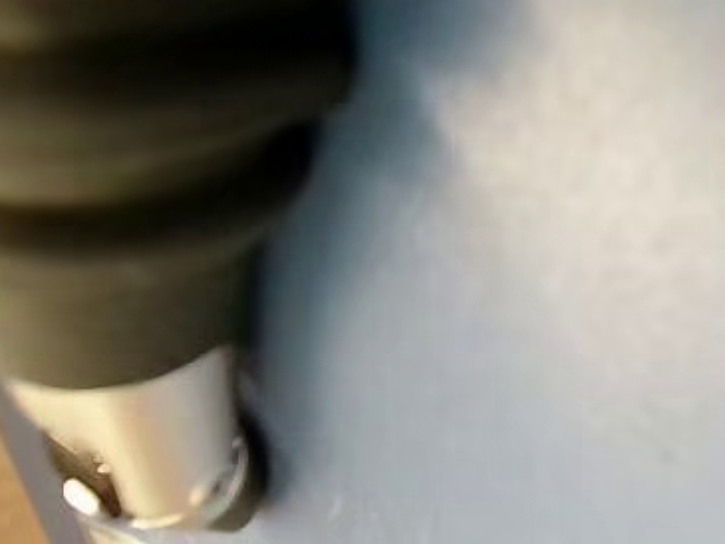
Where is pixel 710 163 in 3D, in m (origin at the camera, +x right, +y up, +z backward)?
(0.034, 0.011, -0.061)

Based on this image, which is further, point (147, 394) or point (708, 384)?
point (147, 394)

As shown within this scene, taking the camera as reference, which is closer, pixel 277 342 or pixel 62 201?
pixel 62 201

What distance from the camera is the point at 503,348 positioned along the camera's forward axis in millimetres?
80

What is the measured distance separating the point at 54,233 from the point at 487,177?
0.168ft

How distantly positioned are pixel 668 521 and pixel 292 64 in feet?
0.23

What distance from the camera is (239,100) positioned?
77 millimetres

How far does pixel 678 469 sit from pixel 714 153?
0.04 metres

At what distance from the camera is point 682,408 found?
0.217 feet

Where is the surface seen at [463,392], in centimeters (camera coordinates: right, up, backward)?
(1.4, -1.7, -8.6)

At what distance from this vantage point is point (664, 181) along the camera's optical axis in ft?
0.21

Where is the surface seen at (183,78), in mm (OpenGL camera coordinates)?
(-19, 20, -73)

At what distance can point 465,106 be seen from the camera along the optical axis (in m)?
0.08

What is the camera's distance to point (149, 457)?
107 millimetres

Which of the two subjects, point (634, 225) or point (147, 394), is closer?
point (634, 225)

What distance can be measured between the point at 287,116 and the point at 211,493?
0.232ft

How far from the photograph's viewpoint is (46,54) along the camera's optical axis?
6.8 centimetres

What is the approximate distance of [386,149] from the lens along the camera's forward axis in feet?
0.28

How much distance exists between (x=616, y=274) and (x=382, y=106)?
37 mm

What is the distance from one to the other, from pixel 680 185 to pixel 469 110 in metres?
0.03

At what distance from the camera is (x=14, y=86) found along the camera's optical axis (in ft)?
0.23
